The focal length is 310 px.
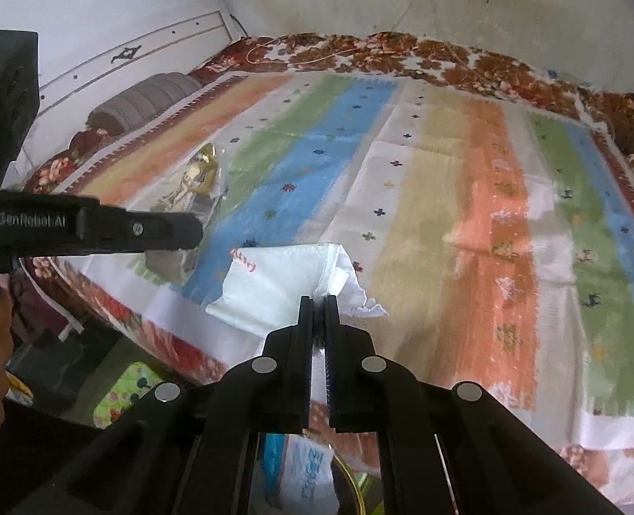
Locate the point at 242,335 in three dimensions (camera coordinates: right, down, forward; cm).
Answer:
(-7.8, 8.3, 31.3)

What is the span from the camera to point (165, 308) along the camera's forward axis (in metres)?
0.339

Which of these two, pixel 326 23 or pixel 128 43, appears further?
pixel 326 23

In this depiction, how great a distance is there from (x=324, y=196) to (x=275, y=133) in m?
0.244

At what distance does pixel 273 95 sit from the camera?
0.775 meters

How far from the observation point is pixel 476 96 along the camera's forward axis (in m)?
0.718

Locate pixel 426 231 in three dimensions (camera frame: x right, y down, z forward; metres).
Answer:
(0.143, -0.032, 0.388)

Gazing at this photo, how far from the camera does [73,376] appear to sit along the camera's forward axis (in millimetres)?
715

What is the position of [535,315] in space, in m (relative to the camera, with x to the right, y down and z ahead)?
(0.253, 0.073, 0.289)

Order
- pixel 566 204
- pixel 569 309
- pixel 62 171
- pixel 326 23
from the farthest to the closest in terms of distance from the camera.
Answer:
pixel 326 23 → pixel 62 171 → pixel 566 204 → pixel 569 309

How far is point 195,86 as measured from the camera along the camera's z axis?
904mm

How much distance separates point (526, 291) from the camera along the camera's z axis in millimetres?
312

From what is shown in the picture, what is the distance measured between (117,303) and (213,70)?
1.072 meters

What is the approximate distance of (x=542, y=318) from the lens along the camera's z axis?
0.934 ft

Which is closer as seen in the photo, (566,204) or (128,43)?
(566,204)

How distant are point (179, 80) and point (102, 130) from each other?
0.341m

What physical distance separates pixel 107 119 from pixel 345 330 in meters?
1.017

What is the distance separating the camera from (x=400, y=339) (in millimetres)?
293

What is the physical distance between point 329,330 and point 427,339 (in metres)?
0.224

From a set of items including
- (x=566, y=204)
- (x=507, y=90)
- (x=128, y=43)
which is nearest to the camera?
(x=566, y=204)

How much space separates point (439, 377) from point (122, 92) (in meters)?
1.188

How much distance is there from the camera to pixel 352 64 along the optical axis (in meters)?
0.907

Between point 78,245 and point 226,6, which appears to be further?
point 226,6
